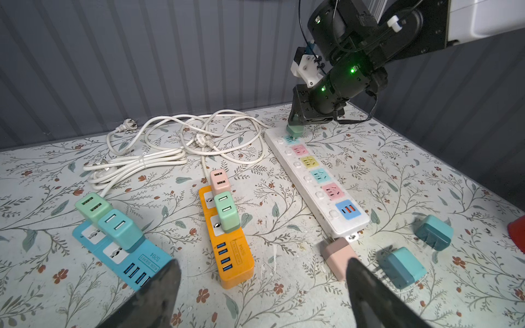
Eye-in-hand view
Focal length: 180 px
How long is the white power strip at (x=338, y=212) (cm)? 30.9 cm
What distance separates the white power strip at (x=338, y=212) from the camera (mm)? 326 mm
